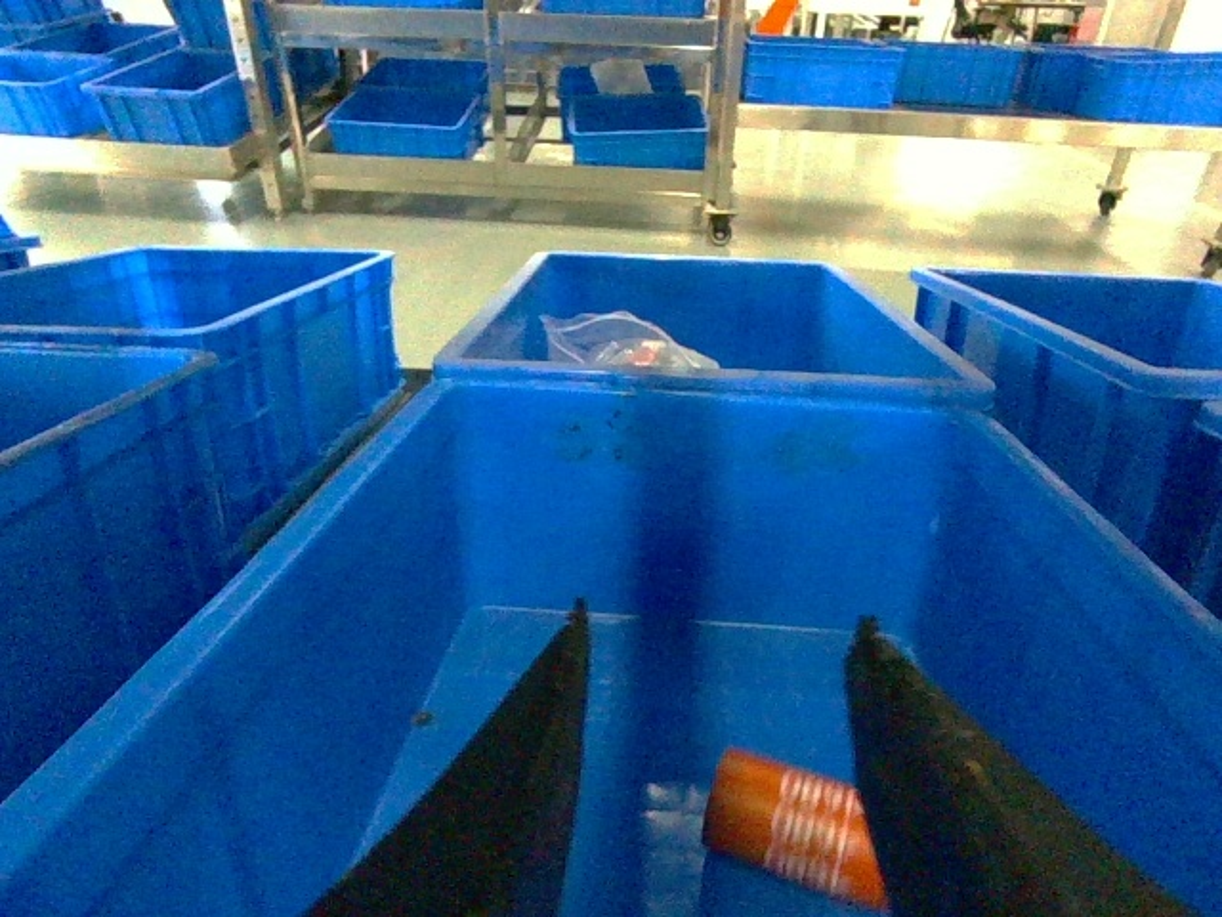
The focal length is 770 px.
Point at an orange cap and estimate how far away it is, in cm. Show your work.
Location: (800, 824)
Endpoints: (786, 877), (824, 777)
Apparent span = sqrt((824 - 786)**2 + (877 - 777)**2) = 107 px
Actual span ~ 4.4 cm
Distance from the camera = focal length * actual span / apparent span = 770 * 4.4 / 107 = 31.7 cm
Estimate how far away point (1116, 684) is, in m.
0.276
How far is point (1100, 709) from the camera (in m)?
0.282
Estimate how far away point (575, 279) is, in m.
0.868
